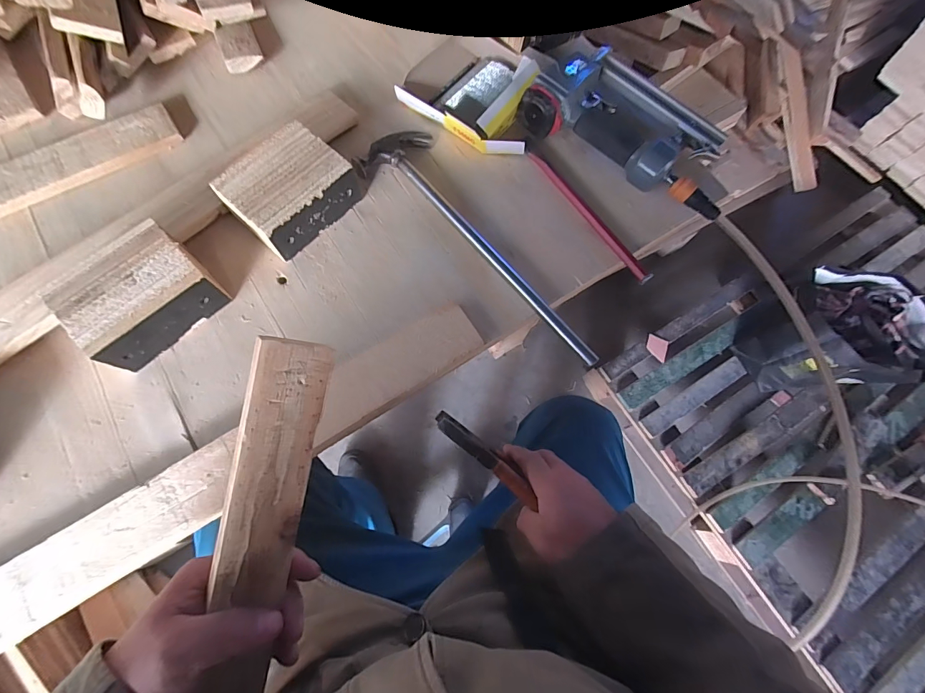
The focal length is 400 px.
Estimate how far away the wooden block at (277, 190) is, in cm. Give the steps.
Edges: (245, 224), (335, 150)
True size parallel to the image plane ≈ 13.0 cm
Size in the image = sqrt((335 - 245)^2 + (224 - 150)^2) = 117 px
Depth = focal length * true size / size in the image = 400 * 13.0 / 117 = 44.4 cm
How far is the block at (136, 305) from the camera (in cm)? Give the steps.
Edges: (74, 344), (191, 255)
True size parallel to the image plane ≈ 14.7 cm
Size in the image = sqrt((191 - 74)^2 + (344 - 255)^2) = 147 px
Depth = focal length * true size / size in the image = 400 * 14.7 / 147 = 40.0 cm
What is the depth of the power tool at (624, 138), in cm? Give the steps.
Edges: (529, 50), (722, 146)
True size parallel to the image plane ≈ 27.5 cm
Size in the image = sqrt((722 - 529)^2 + (146 - 50)^2) = 216 px
Depth = focal length * true size / size in the image = 400 * 27.5 / 216 = 50.9 cm
